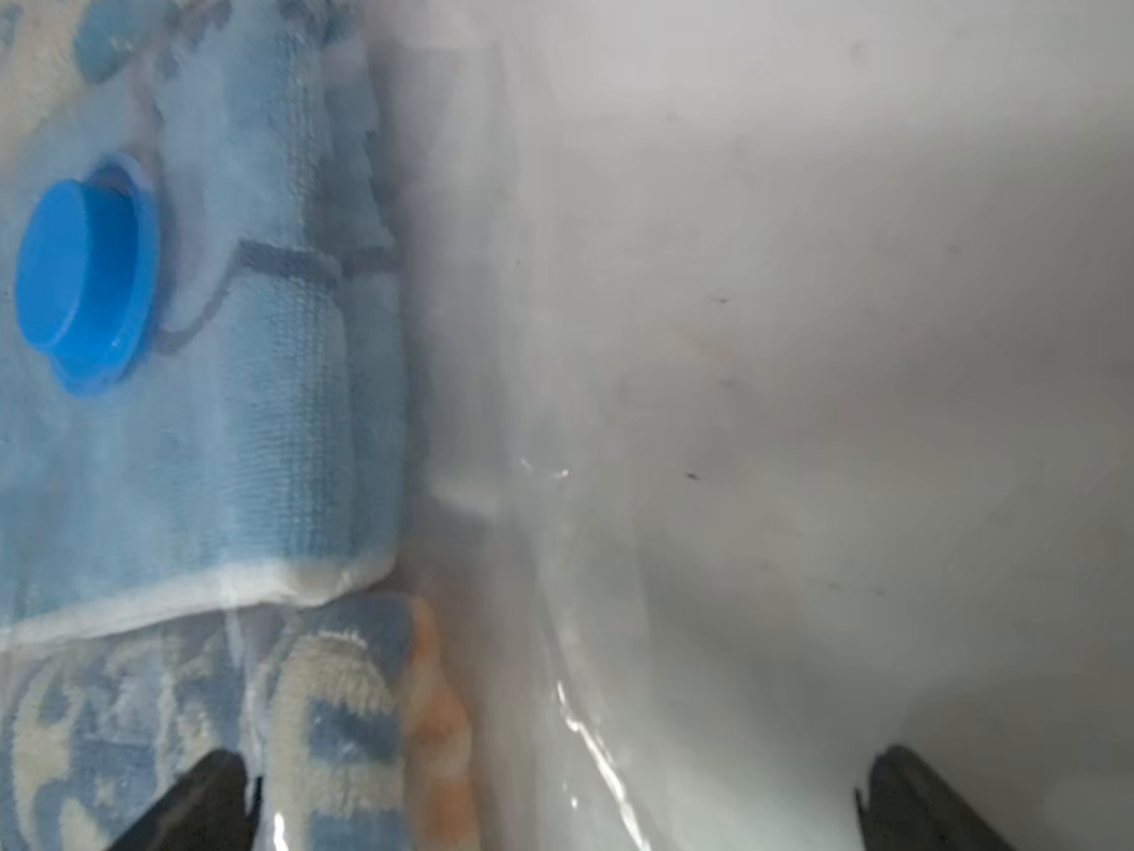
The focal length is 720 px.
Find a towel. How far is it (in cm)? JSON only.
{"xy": [202, 487], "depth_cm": 13.5}
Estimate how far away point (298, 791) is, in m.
0.113
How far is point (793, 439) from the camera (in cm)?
10.9
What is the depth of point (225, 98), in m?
0.143
